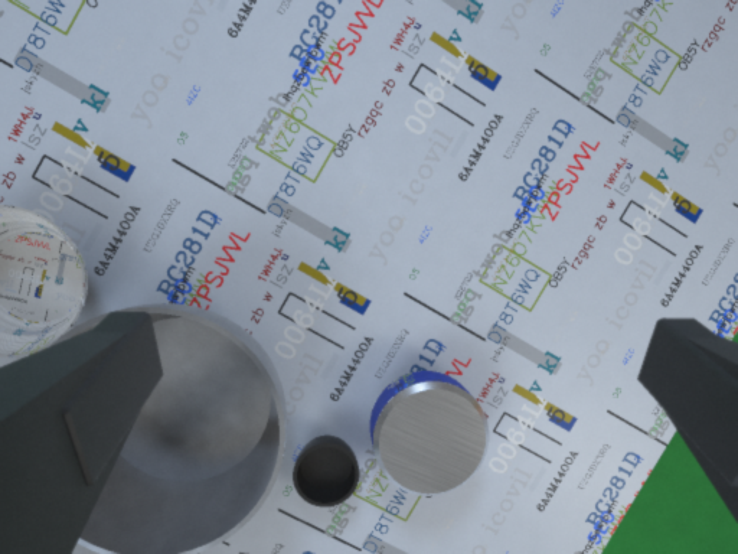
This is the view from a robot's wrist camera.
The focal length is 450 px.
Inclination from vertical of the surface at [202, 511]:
13°
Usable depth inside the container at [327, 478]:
0.6 inches
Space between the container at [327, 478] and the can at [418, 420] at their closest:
0.6 inches
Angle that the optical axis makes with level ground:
83°
